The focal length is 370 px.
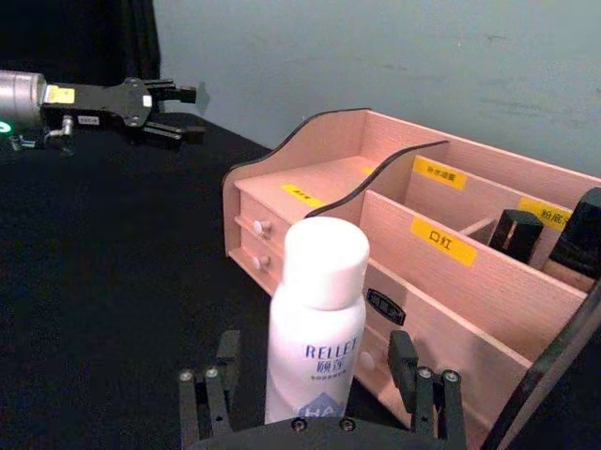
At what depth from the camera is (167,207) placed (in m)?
0.47

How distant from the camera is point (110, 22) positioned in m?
0.85

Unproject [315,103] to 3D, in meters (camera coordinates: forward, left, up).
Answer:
(0.589, -0.027, 0.194)

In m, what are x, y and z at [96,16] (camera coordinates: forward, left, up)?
(0.833, 0.459, 0.476)

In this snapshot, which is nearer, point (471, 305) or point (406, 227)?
point (471, 305)

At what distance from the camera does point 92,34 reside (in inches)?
33.12

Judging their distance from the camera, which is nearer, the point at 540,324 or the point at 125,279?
the point at 540,324

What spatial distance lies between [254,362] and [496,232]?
0.19m

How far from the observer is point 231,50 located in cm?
71.0

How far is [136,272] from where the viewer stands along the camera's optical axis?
352 mm

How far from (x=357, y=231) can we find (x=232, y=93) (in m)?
0.67

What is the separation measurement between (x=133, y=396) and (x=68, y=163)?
468 millimetres

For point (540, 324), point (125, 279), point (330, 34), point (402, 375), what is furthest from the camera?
point (330, 34)

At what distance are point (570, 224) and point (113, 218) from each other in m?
0.44

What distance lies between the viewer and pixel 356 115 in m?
0.41

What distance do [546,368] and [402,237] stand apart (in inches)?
5.28

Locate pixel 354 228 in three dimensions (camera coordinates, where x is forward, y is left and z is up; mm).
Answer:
(159, -24, -1)

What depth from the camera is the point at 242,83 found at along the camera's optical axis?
0.72m

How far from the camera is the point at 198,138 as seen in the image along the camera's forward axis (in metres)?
0.39

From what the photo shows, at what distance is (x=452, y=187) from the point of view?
0.30 m

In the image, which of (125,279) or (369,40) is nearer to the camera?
(125,279)

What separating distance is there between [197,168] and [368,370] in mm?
442

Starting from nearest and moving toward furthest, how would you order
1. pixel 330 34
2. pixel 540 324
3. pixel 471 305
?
pixel 540 324 → pixel 471 305 → pixel 330 34
